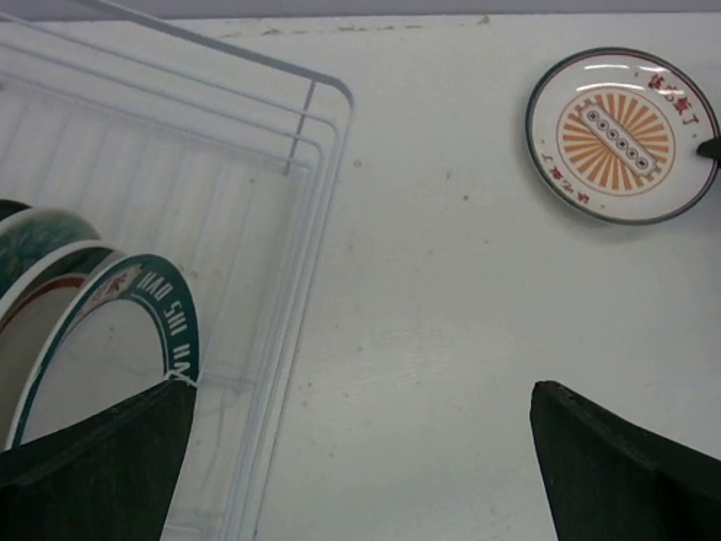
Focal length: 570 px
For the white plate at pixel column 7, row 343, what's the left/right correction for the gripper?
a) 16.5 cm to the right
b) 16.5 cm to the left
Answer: b
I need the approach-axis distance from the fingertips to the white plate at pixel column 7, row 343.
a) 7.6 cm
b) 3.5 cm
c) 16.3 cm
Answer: a
